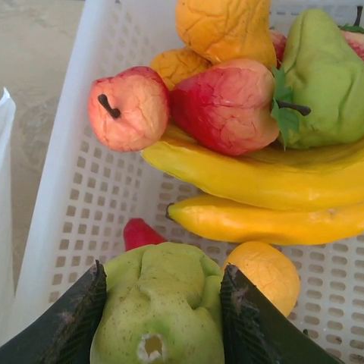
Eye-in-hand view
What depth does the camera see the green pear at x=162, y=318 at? The green pear at x=162, y=318 appears at a camera distance of 74 millimetres.
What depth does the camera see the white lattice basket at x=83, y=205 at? The white lattice basket at x=83, y=205 appears at a camera distance of 198 millimetres.
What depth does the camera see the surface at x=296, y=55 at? The surface at x=296, y=55 appears at a camera distance of 177 millimetres.
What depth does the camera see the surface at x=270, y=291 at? The surface at x=270, y=291 appears at a camera distance of 186 millimetres.
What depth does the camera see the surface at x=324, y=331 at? The surface at x=324, y=331 appears at a camera distance of 227 millimetres.
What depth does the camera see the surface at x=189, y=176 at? The surface at x=189, y=176 appears at a camera distance of 192 millimetres.
